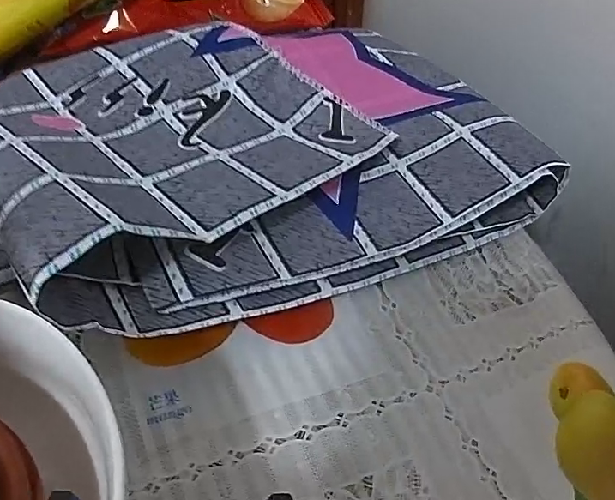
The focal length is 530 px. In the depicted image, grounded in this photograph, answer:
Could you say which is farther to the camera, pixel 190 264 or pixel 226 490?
pixel 190 264

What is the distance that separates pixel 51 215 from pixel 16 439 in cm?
7.1

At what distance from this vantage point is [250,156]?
0.229 meters

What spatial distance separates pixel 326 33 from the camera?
31.1 cm

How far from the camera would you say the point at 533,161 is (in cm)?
22.9

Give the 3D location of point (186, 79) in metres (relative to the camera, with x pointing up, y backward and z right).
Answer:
(0.088, -0.255, -0.056)

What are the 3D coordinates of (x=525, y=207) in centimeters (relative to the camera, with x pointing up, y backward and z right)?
(2.5, -24.2, 10.6)

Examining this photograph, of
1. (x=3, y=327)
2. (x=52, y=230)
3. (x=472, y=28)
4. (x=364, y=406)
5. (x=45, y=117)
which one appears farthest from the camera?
(x=472, y=28)

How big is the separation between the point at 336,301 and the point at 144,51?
0.165 m

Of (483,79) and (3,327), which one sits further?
(483,79)

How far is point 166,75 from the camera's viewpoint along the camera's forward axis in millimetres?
253

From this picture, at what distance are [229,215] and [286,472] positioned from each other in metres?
0.093

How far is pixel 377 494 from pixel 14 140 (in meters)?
0.192

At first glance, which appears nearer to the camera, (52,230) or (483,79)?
(52,230)

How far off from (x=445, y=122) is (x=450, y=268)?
7.6cm

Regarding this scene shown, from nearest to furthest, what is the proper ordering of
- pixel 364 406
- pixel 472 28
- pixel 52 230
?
1. pixel 52 230
2. pixel 364 406
3. pixel 472 28

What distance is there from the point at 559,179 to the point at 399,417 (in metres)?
0.141

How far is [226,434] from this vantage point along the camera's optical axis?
16.9cm

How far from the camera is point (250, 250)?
0.202 m

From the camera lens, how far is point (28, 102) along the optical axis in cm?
23.5

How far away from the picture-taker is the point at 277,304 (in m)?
0.195

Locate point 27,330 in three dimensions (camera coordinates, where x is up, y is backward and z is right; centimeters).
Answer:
(-2.0, -12.5, -7.3)

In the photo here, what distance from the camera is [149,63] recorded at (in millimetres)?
255
